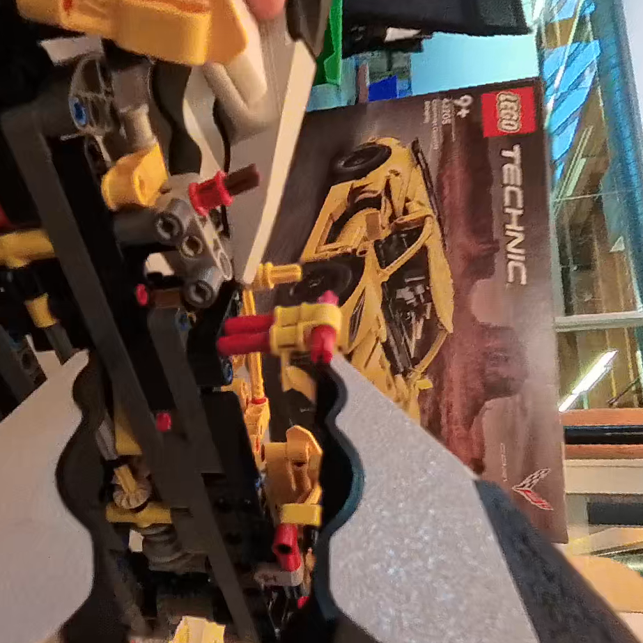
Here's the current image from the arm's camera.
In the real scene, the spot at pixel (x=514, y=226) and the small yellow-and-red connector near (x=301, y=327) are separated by 42cm, point to point.
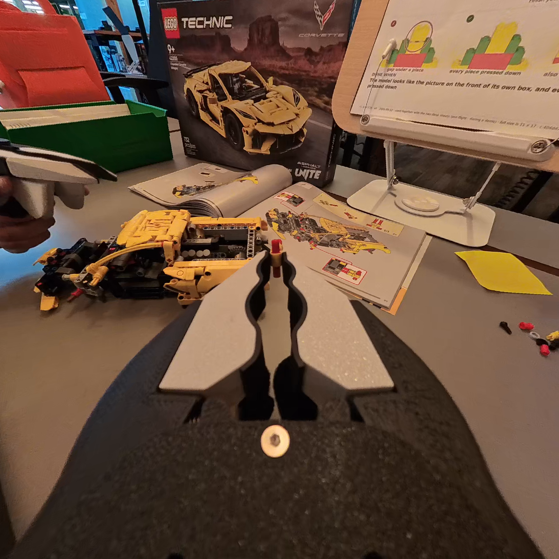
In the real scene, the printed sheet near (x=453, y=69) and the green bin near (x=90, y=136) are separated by 60cm, point to point.
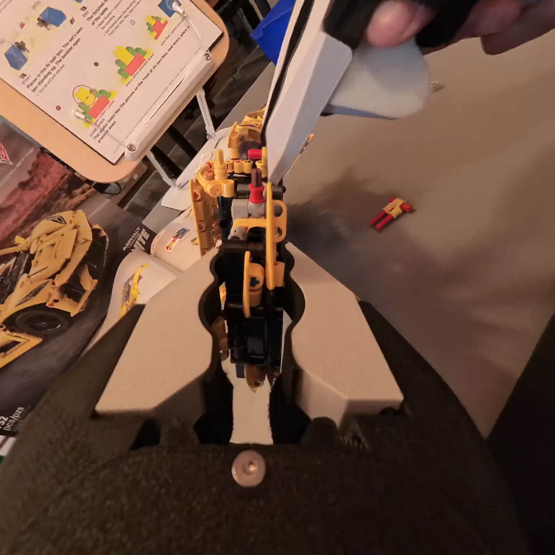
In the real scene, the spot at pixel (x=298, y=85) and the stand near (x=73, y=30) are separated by 49cm, point to point.
